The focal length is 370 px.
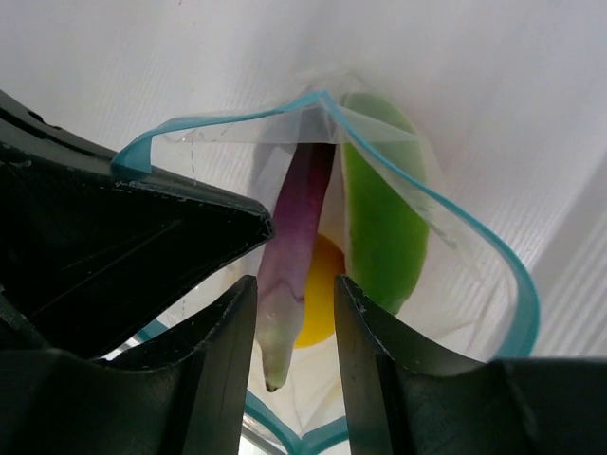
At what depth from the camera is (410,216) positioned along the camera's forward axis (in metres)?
0.22

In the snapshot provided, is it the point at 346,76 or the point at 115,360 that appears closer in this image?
the point at 115,360

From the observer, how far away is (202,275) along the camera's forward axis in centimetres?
13.4

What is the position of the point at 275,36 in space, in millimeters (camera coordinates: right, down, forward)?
(-20, -141, 268)

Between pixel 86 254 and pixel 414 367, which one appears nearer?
pixel 414 367

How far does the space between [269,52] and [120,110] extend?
140 millimetres

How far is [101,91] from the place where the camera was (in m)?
0.32

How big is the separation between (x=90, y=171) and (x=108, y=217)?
1.5 centimetres

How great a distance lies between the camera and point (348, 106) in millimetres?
252

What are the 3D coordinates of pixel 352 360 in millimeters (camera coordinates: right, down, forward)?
(13, 34, 98)

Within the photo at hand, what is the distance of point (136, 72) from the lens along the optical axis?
30.4cm

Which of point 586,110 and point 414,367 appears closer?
point 414,367

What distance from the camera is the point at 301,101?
25.6 cm

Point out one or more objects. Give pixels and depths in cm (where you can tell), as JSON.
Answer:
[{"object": "green rind", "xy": [379, 218], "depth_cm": 22.0}, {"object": "lemon", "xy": [318, 284]}]

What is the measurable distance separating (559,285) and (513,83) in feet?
0.43

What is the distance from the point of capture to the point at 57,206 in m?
0.10

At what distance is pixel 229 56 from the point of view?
0.28 metres

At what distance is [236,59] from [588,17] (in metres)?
0.23
